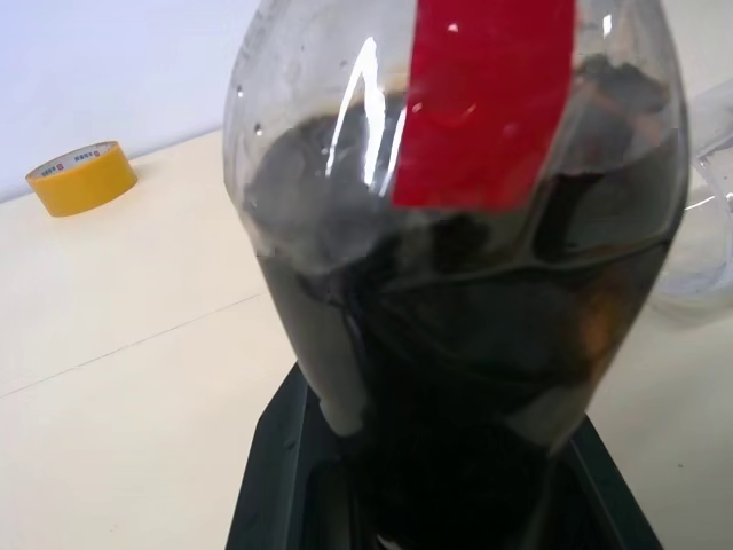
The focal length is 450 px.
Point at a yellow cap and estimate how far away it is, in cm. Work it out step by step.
Location: (93, 174)
Opposite edges: (40, 197), (126, 160)
Size in the image = √((126 - 40)² + (197 - 160)²) = 94 px
Actual size ≈ 7.7 cm
Distance from the camera = focal length · actual size / size in the image = 450 · 7.7 / 94 = 36.9 cm
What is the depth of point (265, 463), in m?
0.061
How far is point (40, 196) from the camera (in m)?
0.385
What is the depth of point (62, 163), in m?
0.425
